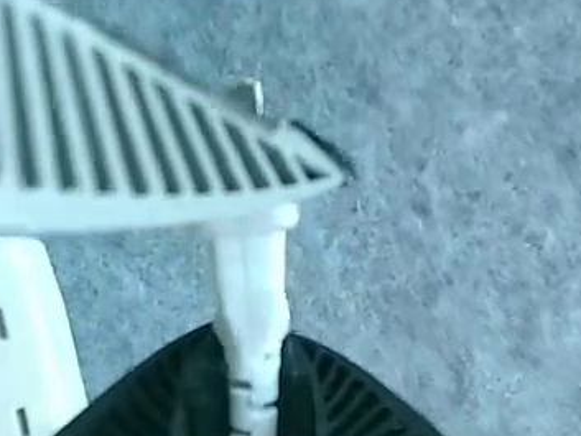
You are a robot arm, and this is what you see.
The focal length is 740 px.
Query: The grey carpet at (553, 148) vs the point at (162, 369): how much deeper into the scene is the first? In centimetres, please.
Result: 6.9 cm
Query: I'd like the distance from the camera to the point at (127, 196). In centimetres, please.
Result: 6.6 cm
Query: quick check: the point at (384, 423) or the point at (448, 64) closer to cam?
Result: the point at (384, 423)
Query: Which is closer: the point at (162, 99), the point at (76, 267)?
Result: the point at (162, 99)
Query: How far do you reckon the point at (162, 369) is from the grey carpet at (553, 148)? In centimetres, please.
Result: 11.6 cm
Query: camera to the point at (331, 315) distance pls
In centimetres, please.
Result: 17.8 cm
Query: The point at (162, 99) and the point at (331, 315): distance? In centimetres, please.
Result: 11.3 cm
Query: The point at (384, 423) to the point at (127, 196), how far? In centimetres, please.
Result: 5.6 cm
